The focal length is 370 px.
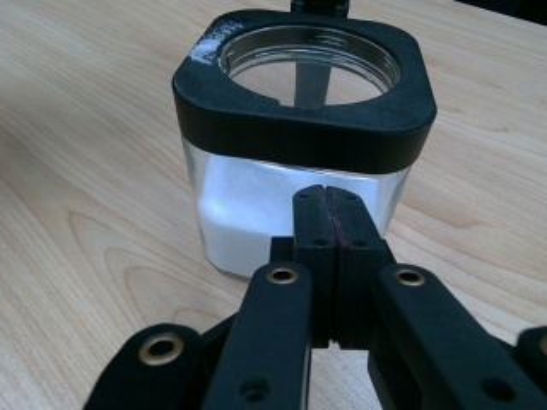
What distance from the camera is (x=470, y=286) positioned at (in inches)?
6.03

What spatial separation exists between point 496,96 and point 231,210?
0.796 feet

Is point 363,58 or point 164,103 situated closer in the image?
point 363,58

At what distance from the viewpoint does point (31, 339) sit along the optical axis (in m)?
0.135

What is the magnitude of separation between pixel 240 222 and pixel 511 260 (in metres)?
0.126

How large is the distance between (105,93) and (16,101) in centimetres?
5.2

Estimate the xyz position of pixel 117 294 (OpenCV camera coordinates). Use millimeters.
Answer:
(-61, 35, 148)

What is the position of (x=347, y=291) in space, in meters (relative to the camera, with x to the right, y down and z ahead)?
(0.016, 0.018, 0.078)

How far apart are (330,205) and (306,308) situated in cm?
3.8

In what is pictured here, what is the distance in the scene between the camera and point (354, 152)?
0.095m

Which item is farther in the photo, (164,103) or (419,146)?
(164,103)

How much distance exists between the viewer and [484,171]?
0.206 meters

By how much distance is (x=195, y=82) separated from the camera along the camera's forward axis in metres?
0.101

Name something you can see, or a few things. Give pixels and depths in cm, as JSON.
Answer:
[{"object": "jar", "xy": [274, 222], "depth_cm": 12.5}]

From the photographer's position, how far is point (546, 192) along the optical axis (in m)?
0.195

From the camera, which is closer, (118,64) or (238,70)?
(238,70)

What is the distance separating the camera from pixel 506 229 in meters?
0.176

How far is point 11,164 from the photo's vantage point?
20.0 cm
